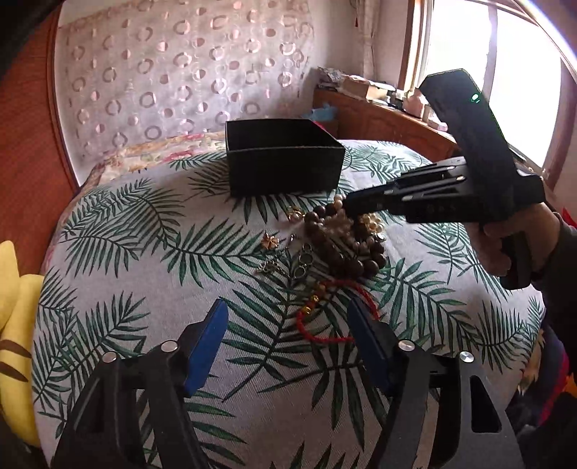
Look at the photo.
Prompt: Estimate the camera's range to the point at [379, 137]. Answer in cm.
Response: 142 centimeters

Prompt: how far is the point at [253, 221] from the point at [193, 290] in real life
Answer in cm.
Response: 9 centimeters

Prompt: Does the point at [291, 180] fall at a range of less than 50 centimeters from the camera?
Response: yes

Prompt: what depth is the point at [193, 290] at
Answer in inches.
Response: 6 inches

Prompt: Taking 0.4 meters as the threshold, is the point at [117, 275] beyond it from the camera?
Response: no

